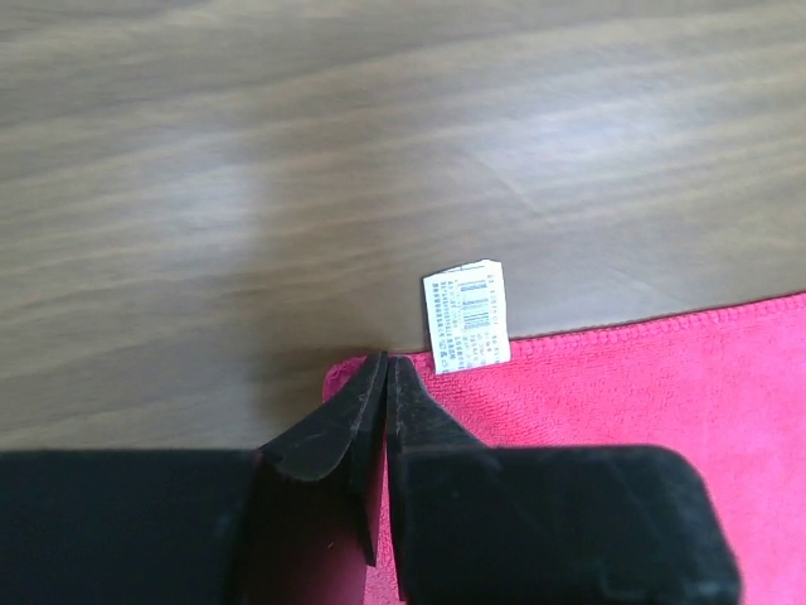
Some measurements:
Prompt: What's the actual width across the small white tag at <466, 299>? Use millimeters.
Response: I'd estimate 25 millimeters.

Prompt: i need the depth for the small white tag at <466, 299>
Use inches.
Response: That's 6 inches.

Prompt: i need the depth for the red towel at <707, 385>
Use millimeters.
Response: That's 180 millimeters.

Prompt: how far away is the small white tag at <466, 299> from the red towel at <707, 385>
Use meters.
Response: I'd say 0.10 meters.

